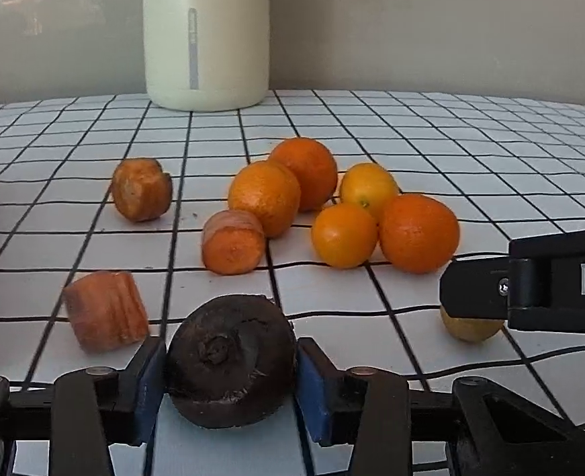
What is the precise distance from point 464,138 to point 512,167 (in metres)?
0.07

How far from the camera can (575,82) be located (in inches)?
26.23

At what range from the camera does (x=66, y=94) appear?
1.892ft

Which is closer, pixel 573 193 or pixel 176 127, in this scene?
pixel 573 193

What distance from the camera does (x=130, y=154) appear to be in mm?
368

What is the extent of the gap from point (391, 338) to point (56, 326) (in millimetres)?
134

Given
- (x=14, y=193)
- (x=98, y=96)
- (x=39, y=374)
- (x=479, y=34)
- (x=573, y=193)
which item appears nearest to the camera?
(x=39, y=374)

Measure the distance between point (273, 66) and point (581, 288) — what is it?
0.57 metres

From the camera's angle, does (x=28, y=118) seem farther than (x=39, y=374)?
Yes

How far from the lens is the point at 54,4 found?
523 mm

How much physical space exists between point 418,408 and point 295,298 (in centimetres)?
12.4

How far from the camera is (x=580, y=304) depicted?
0.285 feet

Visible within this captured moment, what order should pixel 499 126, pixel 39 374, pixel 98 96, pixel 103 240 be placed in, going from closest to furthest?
1. pixel 39 374
2. pixel 103 240
3. pixel 499 126
4. pixel 98 96

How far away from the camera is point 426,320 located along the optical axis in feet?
0.67

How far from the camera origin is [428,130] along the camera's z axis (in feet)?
1.50

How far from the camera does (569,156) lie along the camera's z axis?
1.392ft

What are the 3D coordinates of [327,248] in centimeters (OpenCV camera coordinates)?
(1.6, 0.5, 22.9)

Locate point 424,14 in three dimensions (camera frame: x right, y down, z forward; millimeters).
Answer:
(179, -288, 596)

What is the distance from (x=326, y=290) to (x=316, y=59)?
457mm

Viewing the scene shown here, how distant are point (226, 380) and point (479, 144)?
0.38 metres

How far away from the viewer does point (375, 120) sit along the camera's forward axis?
0.48 meters

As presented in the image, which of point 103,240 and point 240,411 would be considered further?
point 103,240

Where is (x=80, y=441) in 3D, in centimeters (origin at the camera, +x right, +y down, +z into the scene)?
(-3.3, 3.3, 7.0)
